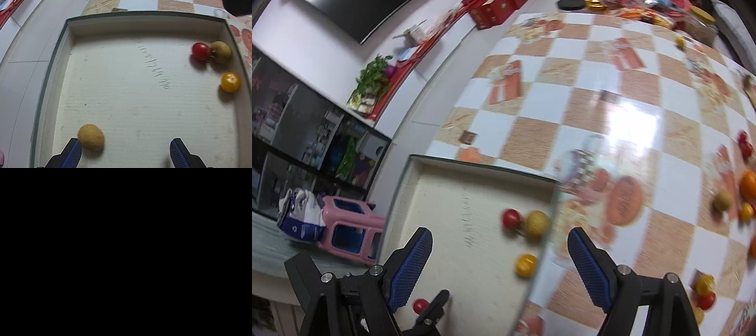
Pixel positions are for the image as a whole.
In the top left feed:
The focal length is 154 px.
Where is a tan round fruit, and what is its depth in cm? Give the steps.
Pixel: (90, 137)
Endpoints: (77, 133), (105, 142)
Size in the image = sqrt((105 - 77)**2 + (142 - 133)**2) = 29 px
Physical size ~ 2.6 cm
Distance = focal length * physical size / size in the image = 154 * 2.6 / 29 = 13.8 cm
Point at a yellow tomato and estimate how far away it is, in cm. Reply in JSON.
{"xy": [230, 82], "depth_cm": 13.2}
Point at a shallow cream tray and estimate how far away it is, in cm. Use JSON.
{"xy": [64, 46], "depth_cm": 17.5}
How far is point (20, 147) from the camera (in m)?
0.771
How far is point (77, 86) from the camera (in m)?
0.173
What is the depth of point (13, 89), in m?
0.931
